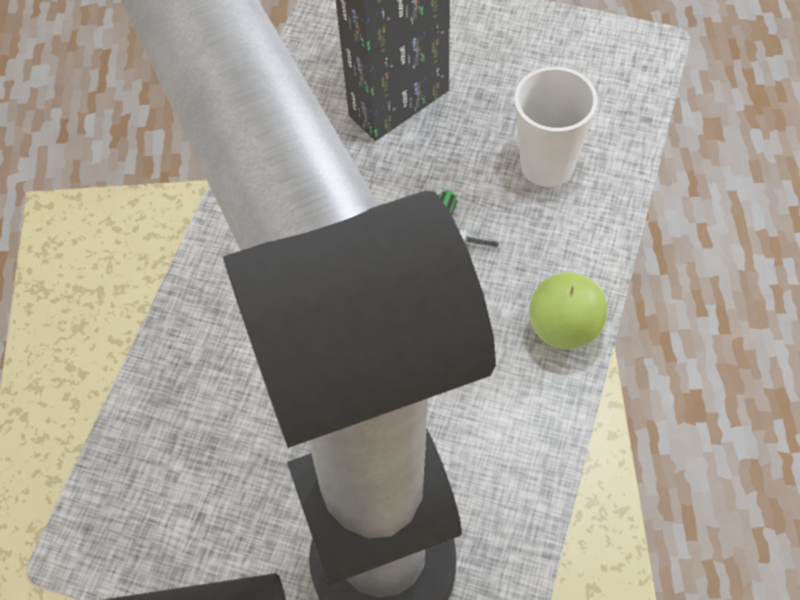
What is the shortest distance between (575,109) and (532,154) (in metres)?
0.056

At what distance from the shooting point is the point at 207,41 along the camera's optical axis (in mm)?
520

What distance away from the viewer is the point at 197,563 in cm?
85.5

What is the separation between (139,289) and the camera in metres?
0.976

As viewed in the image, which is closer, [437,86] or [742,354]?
[437,86]

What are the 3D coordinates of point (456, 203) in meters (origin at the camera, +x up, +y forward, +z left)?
(0.084, 1.000, -0.049)

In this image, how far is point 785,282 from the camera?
1655 millimetres

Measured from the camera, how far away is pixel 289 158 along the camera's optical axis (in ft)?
1.560

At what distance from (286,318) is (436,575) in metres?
0.436

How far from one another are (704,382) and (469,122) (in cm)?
69.5

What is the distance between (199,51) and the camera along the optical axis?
0.519 m

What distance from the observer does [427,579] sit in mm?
808

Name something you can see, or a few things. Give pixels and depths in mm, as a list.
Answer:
- cup (552, 108): 996 mm

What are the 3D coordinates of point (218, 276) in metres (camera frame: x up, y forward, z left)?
(0.020, 0.979, 0.155)

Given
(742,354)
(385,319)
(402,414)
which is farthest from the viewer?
(742,354)

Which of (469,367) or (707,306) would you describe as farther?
(707,306)

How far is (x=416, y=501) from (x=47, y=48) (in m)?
1.496

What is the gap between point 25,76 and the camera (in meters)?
1.897
